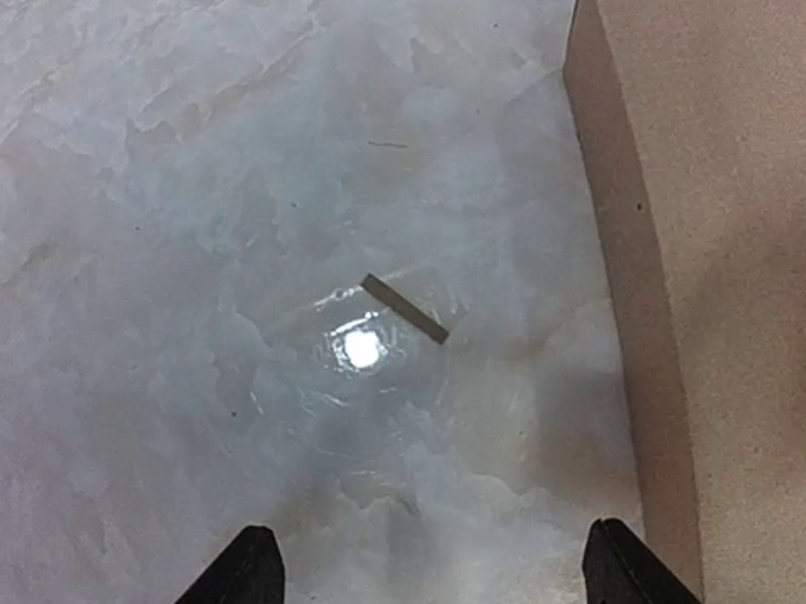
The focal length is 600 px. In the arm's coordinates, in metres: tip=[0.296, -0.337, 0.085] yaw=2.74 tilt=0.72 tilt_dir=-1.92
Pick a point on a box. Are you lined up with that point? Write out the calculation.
Box: pixel (779, 241)
Spot straight below the gripper: (444, 494)
Gap right in the picture: about 0.081 m
Gap up in the picture: about 0.057 m
Picture right, in the arm's axes = (cos(yaw), sin(yaw)) = (cos(2.74), sin(2.74)) = (-0.920, 0.391)
Picture up, in the arm's axes = (-sin(yaw), cos(yaw)) = (-0.391, -0.920)
Move = gap right * picture right + gap up * picture up = 0.081 * (-0.920, 0.391) + 0.057 * (-0.391, -0.920) = (-0.097, -0.021) m
Target = tip + move = (0.296, -0.337) + (-0.097, -0.021) = (0.199, -0.358) m
Distance to move = sqrt((-0.097)^2 + (-0.021)^2) = 0.099 m
Lined up (within 0.02 m)? 0.099 >= 0.02, so no
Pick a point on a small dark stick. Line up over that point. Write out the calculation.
Small dark stick: pixel (375, 287)
Spot straight below the gripper: (444, 494)
Gap right in the picture: about -0.019 m
Gap up in the picture: about 0.063 m
Picture right, in the arm's axes = (cos(yaw), sin(yaw)) = (cos(2.74), sin(2.74)) = (-0.920, 0.391)
Picture up, in the arm's axes = (-sin(yaw), cos(yaw)) = (-0.391, -0.920)
Move = gap right * picture right + gap up * picture up = -0.019 * (-0.920, 0.391) + 0.063 * (-0.391, -0.920) = (-0.007, -0.065) m
Target = tip + move = (0.296, -0.337) + (-0.007, -0.065) = (0.289, -0.402) m
Distance to move = sqrt((-0.007)^2 + (-0.065)^2) = 0.065 m
Already lined up (within 0.02 m)? 0.065 >= 0.02, so no
